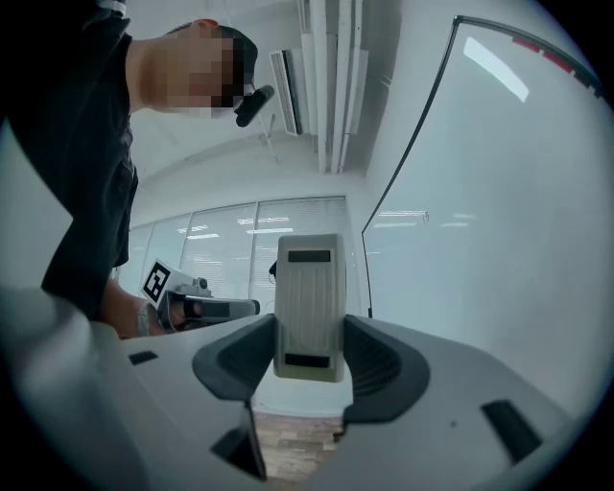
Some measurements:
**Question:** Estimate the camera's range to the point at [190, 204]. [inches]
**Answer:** 77.9in

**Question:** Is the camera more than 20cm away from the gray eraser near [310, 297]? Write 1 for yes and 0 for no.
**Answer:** 0

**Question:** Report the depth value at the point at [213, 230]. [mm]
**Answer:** 1749mm

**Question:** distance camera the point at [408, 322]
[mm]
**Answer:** 473mm

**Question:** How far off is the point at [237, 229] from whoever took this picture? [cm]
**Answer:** 170.0cm

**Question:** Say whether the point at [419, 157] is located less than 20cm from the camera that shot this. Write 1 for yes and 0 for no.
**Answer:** 0

